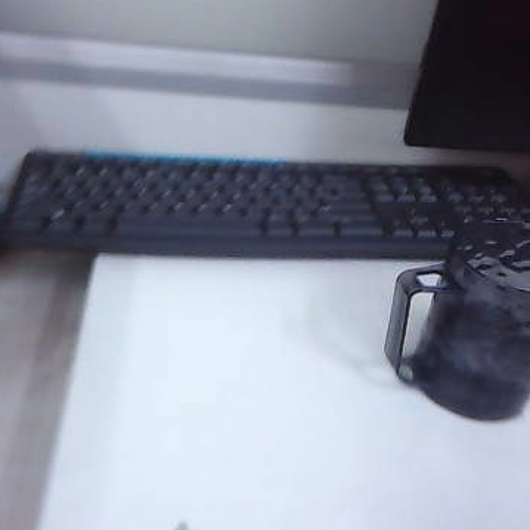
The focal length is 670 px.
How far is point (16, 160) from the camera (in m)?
0.60
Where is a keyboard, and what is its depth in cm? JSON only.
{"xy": [259, 205], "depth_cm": 53.7}
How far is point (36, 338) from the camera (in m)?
0.49
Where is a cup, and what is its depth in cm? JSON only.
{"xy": [490, 322], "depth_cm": 37.6}
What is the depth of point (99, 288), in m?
0.47
